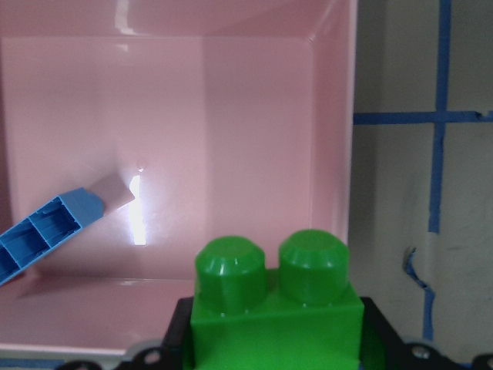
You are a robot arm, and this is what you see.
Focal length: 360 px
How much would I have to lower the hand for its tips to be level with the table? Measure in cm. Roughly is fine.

I'd estimate 17 cm.

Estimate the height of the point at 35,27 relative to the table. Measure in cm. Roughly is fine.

Its height is 2 cm.

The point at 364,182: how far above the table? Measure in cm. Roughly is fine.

It's 0 cm up.

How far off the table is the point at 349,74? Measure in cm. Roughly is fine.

Its height is 10 cm.

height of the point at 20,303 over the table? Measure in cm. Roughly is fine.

It's 4 cm up.

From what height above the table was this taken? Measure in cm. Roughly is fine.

It's 32 cm up.

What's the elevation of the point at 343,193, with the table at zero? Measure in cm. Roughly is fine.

Its height is 10 cm.

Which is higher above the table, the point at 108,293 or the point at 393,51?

It's the point at 108,293.

